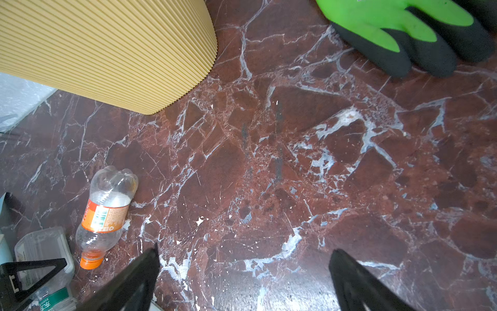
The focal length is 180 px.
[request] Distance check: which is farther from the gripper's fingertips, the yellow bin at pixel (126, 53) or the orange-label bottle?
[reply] the orange-label bottle
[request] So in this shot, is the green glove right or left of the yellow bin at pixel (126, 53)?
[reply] right
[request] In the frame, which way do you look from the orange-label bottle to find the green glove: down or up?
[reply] up
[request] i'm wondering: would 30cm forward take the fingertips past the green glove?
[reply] yes
